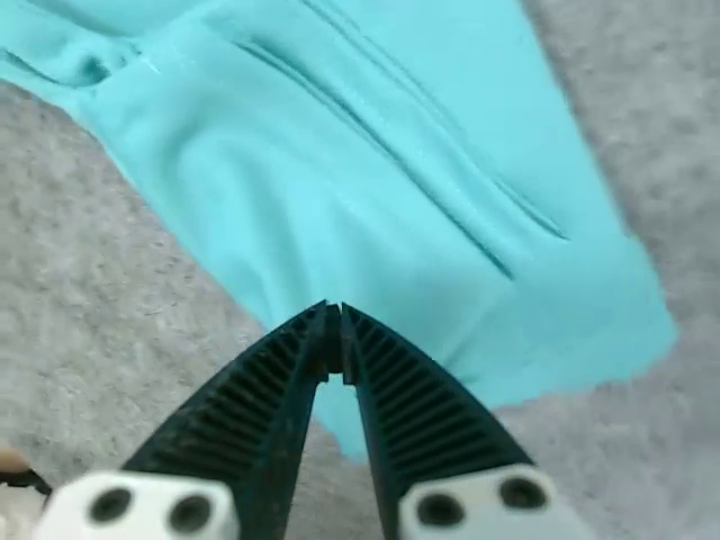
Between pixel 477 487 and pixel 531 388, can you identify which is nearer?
pixel 477 487

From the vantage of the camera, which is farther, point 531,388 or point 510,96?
point 531,388

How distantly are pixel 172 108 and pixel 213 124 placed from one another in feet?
0.04

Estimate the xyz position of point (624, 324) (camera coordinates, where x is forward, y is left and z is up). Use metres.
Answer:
(0.172, -0.091, -0.021)

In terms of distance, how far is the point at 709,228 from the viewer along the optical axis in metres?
0.16

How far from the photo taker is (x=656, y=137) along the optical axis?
0.476 feet

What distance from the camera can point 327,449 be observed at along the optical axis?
0.732 ft

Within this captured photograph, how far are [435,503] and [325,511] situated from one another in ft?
0.63

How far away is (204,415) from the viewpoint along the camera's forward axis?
93 mm

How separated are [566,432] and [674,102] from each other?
0.13m

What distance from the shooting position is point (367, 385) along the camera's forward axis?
0.343 feet

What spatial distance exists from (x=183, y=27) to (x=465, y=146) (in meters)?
0.09

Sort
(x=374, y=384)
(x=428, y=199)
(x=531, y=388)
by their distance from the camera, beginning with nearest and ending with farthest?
1. (x=374, y=384)
2. (x=428, y=199)
3. (x=531, y=388)

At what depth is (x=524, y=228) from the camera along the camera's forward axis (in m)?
0.16

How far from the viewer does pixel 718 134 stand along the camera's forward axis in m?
0.14

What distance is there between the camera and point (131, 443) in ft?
0.77

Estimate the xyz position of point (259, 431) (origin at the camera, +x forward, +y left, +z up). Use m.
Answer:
(0.091, 0.017, -0.030)
